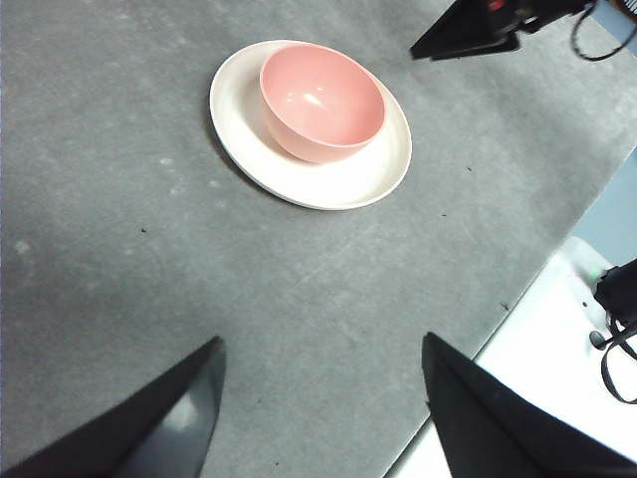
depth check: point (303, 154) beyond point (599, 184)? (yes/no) no
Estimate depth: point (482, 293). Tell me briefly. About 17.1 inches from the camera.
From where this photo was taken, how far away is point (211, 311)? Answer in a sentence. It's 13.4 inches away.
